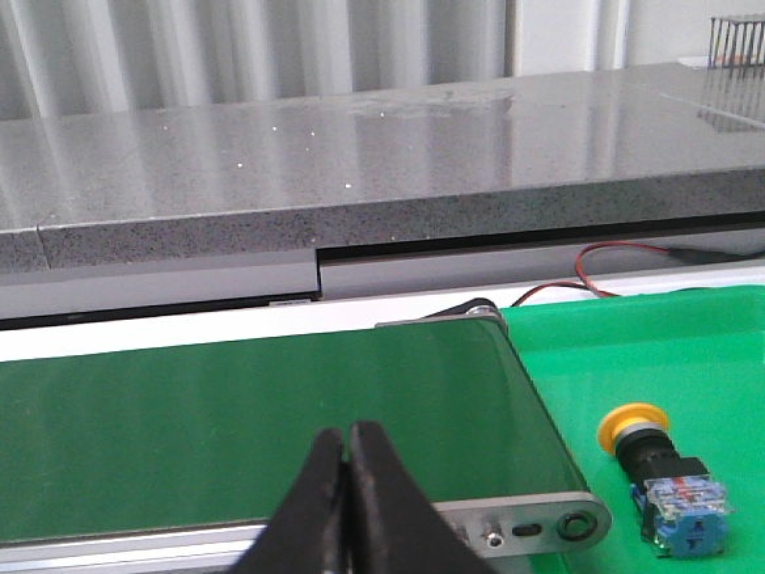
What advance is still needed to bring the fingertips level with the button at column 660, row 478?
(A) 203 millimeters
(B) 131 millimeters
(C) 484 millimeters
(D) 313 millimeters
(B)
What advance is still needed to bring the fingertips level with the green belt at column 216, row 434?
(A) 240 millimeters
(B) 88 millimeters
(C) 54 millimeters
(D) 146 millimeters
(D)
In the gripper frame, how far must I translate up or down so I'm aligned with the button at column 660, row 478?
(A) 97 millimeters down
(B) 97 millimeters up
(A)
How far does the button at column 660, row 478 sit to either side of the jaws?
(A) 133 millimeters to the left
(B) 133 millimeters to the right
(B)
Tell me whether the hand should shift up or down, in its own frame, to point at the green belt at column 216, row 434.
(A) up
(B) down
(B)
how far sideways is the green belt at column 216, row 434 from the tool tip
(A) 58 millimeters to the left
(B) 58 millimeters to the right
(A)
